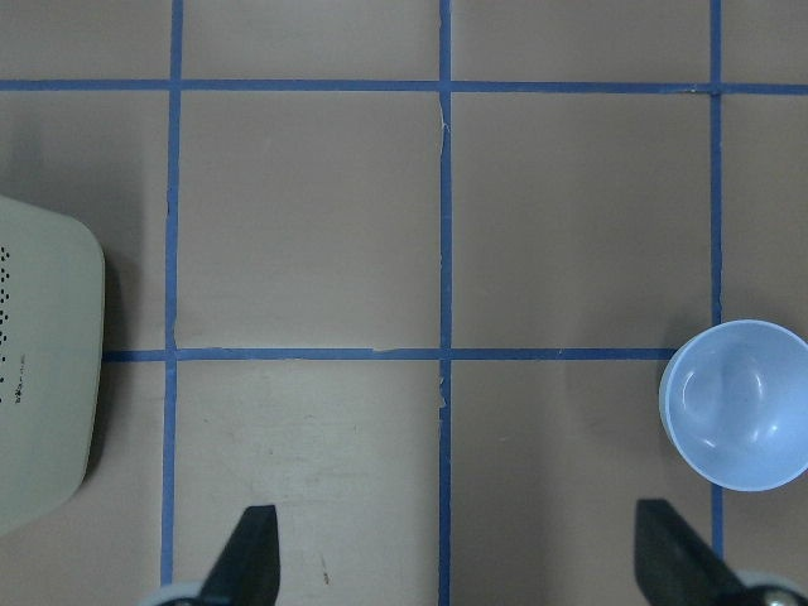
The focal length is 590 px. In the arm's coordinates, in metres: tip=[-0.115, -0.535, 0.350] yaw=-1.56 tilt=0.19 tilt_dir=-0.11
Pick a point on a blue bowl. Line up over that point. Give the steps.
Blue bowl: pixel (734, 390)
Where the gripper would land: (416, 403)
Offset right in the picture ~ 0.279 m
Offset up in the picture ~ 0.006 m
Picture right, in the arm's axes = (cos(yaw), sin(yaw)) = (cos(-1.56), sin(-1.56)) = (0.011, -1.000)
Picture up, in the arm's axes = (-sin(yaw), cos(yaw)) = (1.000, 0.011)
Move = offset right * picture right + offset up * picture up = 0.279 * (0.011, -1.000) + 0.006 * (1.000, 0.011) = (0.009, -0.279) m
New position = tip + move = (-0.115, -0.535) + (0.009, -0.279) = (-0.106, -0.814) m
Distance to move = sqrt(0.009**2 + (-0.279)**2) = 0.279 m
Lined up already (within 0.02 m)? 0.279 >= 0.02, so no
